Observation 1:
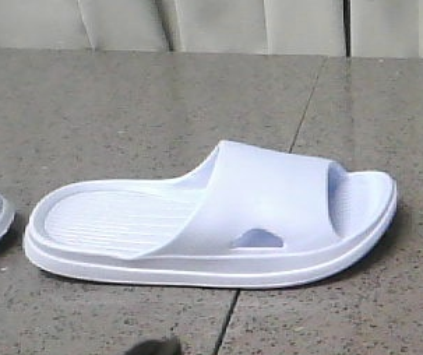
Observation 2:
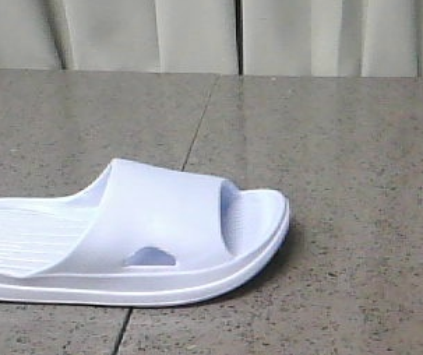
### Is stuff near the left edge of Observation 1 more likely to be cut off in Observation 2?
yes

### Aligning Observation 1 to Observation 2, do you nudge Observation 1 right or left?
left

